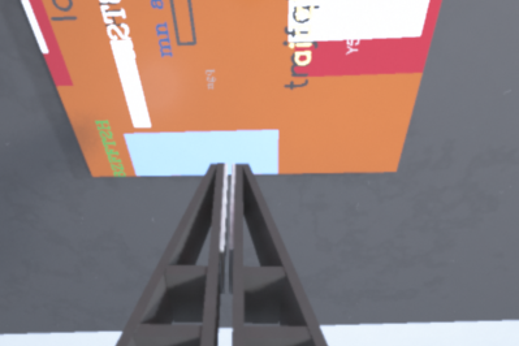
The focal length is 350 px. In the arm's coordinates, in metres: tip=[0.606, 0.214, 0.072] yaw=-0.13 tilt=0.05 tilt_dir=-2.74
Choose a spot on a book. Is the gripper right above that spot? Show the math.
Book: at (239, 43)
Where the gripper would land: (244, 35)
Gap right in the picture ≈ -0.002 m
Gap up in the picture ≈ -0.004 m
Picture right, in the arm's axes = (cos(yaw), sin(yaw)) = (cos(-0.13), sin(-0.13)) = (0.992, -0.130)
Picture up, in the arm's axes = (-sin(yaw), cos(yaw)) = (0.130, 0.992)
Move = gap right × picture right + gap up × picture up = -0.002 × (0.992, -0.130) + (-0.004) × (0.130, 0.992) = (-0.003, -0.004) m
New position = tip + move = (0.606, 0.214) + (-0.003, -0.004) = (0.603, 0.210) m
Distance to move = √((-0.003)² + (-0.004)²) = 0.005 m
Lined up (within 0.02 m)? 0.005 < 0.02, so yes
